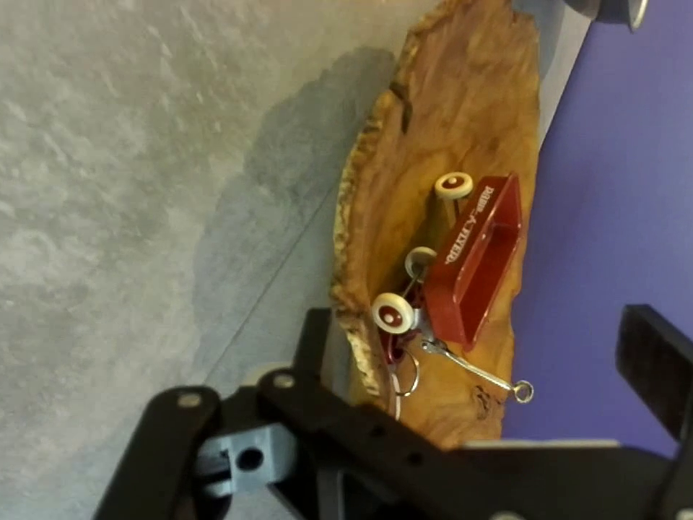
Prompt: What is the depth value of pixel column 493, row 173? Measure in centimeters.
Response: 32.4 centimeters

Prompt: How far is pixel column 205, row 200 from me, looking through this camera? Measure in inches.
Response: 6.8 inches

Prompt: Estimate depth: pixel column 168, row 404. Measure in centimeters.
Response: 10.7 centimeters

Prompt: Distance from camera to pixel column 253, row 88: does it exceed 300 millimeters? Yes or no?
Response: no

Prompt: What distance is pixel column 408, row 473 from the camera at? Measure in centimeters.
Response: 8.0 centimeters

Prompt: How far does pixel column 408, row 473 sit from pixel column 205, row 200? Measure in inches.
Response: 4.7 inches

